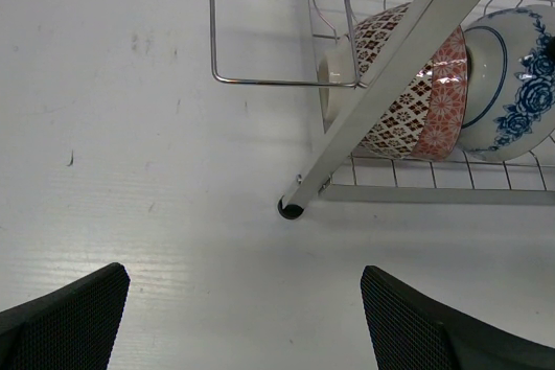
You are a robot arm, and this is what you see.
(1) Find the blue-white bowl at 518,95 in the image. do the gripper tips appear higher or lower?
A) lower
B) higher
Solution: A)
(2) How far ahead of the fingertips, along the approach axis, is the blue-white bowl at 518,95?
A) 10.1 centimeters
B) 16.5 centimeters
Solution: B)
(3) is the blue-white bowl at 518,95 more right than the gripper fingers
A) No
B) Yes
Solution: B)
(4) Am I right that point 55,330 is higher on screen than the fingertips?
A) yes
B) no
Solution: B)
